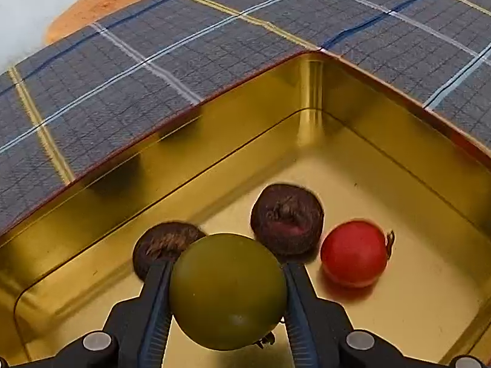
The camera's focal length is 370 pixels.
**Looking at a see-through print of this image from behind, is the red fruit located at <354, 254> to the right or left of the dark fruit located at <166, 240>?**
left

**A tight bounding box around the dark fruit located at <166, 240> must grow to also include the red fruit located at <354, 254>. Which side edge has to be pushed outward, the left or right one?**
right

**When painting this scene from back to front, would the green fruit located at <227, 294> be painted before the red fruit located at <354, 254>?**
no

